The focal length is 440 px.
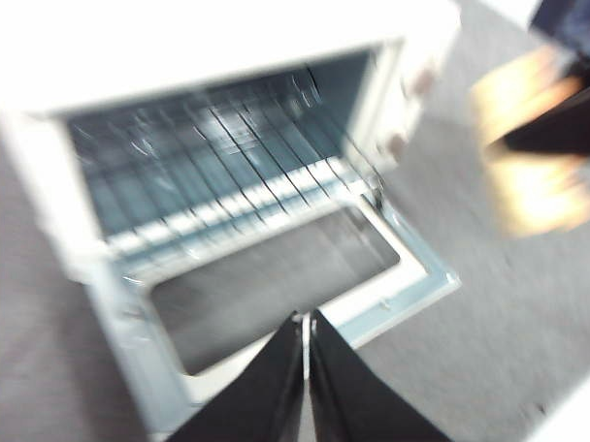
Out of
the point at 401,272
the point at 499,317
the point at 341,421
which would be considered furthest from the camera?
the point at 499,317

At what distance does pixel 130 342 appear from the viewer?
0.32m

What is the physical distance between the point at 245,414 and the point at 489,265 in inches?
18.09

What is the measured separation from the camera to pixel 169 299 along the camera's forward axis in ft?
1.29

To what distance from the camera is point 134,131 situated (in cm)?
46.2

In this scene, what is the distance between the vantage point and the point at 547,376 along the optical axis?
0.41 metres

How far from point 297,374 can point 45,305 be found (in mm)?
347

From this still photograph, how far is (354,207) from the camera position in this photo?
49.6 cm

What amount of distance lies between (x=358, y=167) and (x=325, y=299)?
15.2cm

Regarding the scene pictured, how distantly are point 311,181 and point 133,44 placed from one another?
0.22 meters

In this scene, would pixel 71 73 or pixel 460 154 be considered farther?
pixel 460 154

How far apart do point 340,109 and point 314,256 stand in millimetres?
150

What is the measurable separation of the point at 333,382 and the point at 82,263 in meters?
0.31

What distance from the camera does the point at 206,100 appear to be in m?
0.49

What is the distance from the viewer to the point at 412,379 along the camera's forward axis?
0.38 meters

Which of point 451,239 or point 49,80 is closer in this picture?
point 49,80

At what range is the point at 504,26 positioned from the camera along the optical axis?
2.809ft

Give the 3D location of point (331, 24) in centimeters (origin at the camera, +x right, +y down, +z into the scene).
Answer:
(2.7, -14.6, 32.7)

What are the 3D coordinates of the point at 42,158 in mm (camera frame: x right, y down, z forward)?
(-146, -36, 259)

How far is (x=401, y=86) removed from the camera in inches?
15.85

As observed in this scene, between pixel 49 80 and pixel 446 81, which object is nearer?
pixel 49 80

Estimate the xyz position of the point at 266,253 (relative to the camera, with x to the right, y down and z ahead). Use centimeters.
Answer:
(-2.8, 3.2, 43.9)

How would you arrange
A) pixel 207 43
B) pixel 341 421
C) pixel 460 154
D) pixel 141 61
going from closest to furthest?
pixel 341 421 < pixel 141 61 < pixel 207 43 < pixel 460 154
